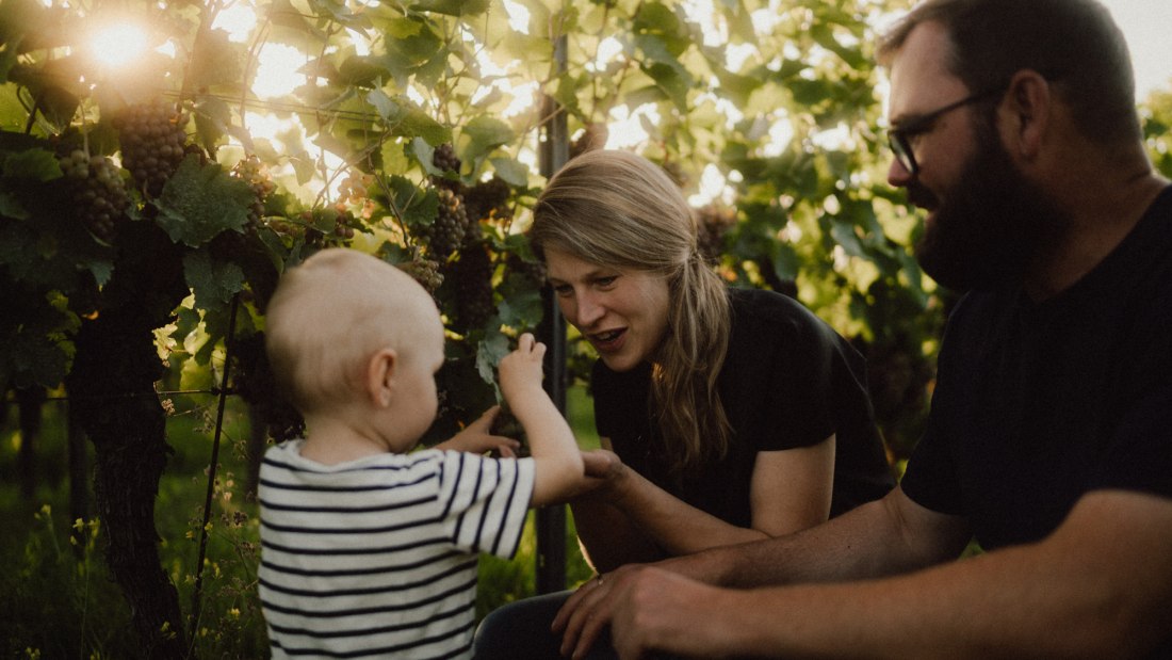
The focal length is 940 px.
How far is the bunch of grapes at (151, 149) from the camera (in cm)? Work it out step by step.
Opposite edges: (152, 100), (152, 199)
True size ≈ 19.2 cm
Size in pixels = 199 − 100 = 99 px
Distance = focal length × true size / size in pixels = 940 × 19.2 / 99 = 182.3 cm
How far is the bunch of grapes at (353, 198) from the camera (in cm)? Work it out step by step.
Opposite edges: (356, 172), (356, 216)
True size ≈ 10.7 cm
Size in pixels = 216 − 172 = 44 px
Distance = focal length × true size / size in pixels = 940 × 10.7 / 44 = 228.6 cm
